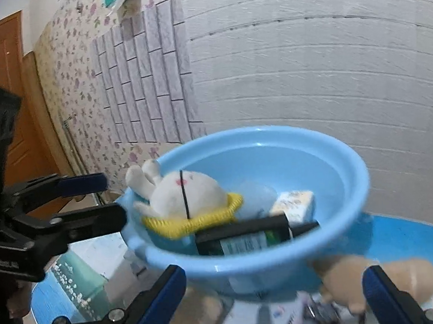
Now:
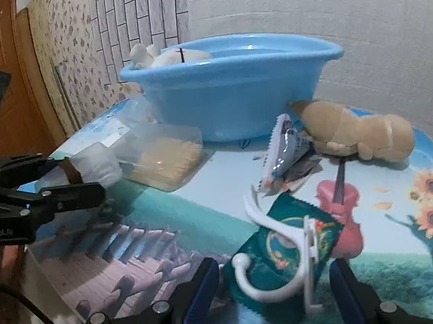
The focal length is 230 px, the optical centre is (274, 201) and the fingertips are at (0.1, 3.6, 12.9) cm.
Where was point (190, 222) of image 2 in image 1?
out of view
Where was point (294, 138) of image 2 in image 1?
[316, 323]
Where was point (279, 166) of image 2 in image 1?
out of view
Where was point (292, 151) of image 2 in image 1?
out of view
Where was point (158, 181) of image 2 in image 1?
out of view
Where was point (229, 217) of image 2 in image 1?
out of view
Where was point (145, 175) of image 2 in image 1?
out of view
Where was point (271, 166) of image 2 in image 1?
out of view
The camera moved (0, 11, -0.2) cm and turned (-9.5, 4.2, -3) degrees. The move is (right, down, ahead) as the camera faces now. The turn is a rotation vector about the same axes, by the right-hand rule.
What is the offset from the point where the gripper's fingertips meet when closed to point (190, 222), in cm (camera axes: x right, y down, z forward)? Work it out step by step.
Match in image 1: out of view, so can't triangulate
Depth by eye ≈ 15.7 cm
Right of the camera ≈ -6.1 cm
Down from the camera ≈ 1.5 cm
Offset = (right, down, depth) - fingertips = (-6.1, 1.5, 15.7) - (0.1, 3.6, 12.9) = (-6.2, -2.1, 2.8) cm
Is that point where the fingertips would close? no
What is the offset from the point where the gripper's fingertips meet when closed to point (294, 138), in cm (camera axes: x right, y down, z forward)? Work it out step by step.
Match in image 1: (316, 323)
Lens distortion: too large to triangulate
Depth by eye ≈ 16.2 cm
Right of the camera ≈ 1.5 cm
Down from the camera ≈ -4.6 cm
Offset = (right, down, depth) - fingertips = (1.5, -4.6, 16.2) - (0.1, 3.6, 12.9) = (1.4, -8.2, 3.3) cm
Is that point where the fingertips would close? no
